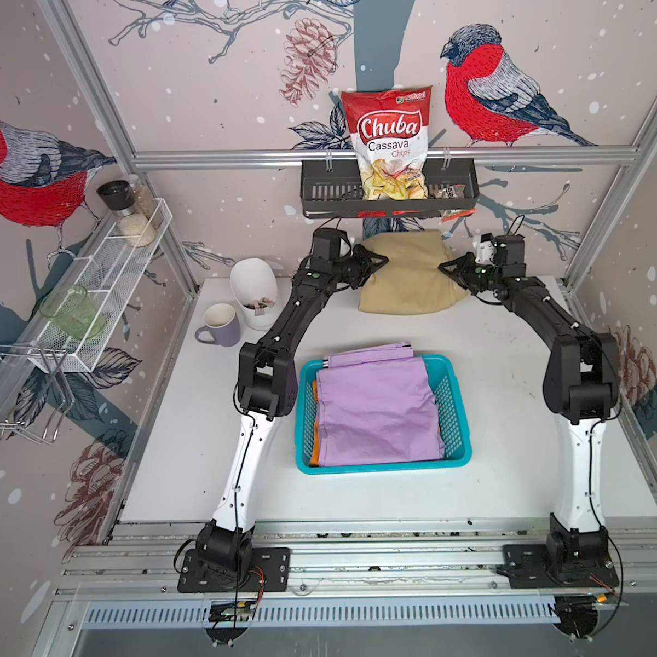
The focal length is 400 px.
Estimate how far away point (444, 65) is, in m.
0.833
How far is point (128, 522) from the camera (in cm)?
83.1
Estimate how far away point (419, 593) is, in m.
0.728
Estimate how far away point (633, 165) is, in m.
0.947
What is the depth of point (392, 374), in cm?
90.2
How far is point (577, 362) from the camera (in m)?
0.613
